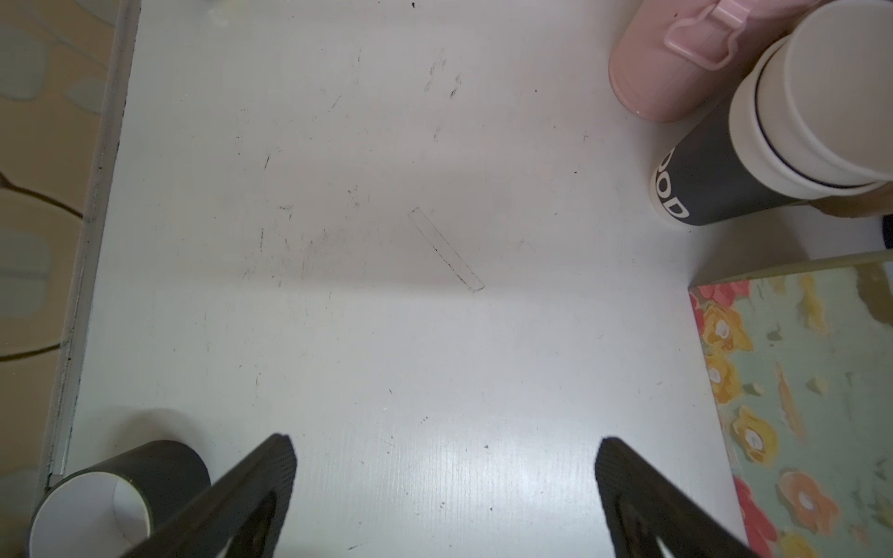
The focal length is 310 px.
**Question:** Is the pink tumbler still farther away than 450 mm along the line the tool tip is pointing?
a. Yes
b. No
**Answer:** b

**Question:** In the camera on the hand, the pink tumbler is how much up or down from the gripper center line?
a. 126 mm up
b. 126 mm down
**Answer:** a

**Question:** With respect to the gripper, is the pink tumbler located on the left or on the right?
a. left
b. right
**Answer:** b

